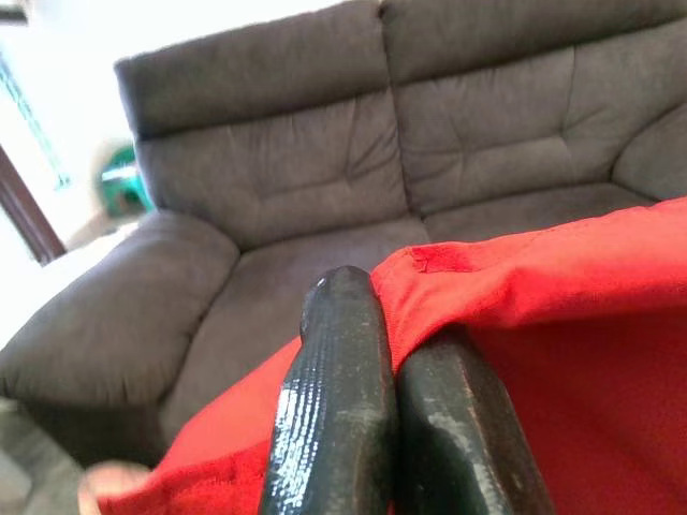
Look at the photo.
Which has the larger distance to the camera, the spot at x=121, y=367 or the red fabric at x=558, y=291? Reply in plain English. As for the spot at x=121, y=367 and the red fabric at x=558, y=291, the farther away is the spot at x=121, y=367.
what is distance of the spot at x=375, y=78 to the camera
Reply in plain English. Seen from the camera, the spot at x=375, y=78 lies at a depth of 99.0cm.
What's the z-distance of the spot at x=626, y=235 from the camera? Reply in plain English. The depth of the spot at x=626, y=235 is 7.3cm.
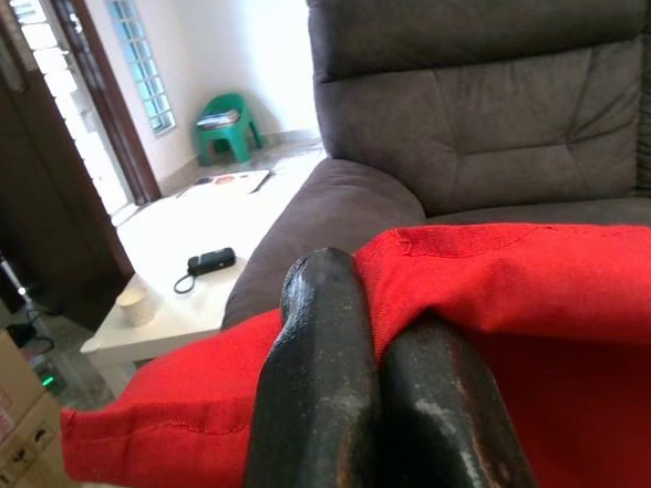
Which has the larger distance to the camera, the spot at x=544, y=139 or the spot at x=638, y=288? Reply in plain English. As for the spot at x=544, y=139 and the spot at x=638, y=288, the farther away is the spot at x=544, y=139.
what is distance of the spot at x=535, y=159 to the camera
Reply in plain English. Seen from the camera, the spot at x=535, y=159 lies at a depth of 89.4cm.
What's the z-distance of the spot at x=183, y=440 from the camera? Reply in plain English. The depth of the spot at x=183, y=440 is 8.8cm.
